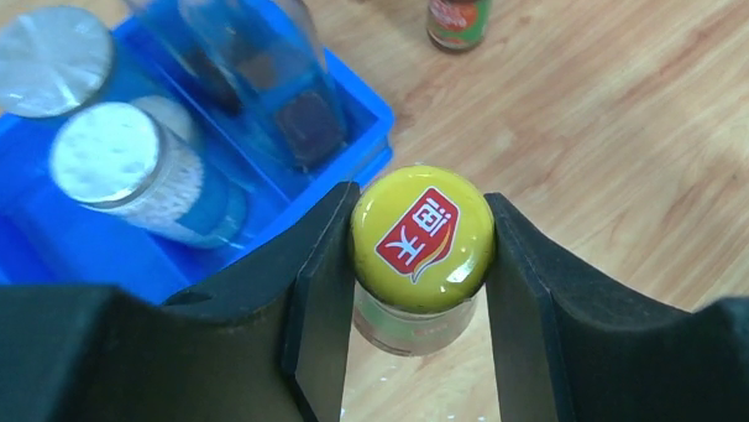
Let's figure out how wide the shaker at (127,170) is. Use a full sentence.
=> The width across the shaker at (127,170) works out to 0.055 meters.
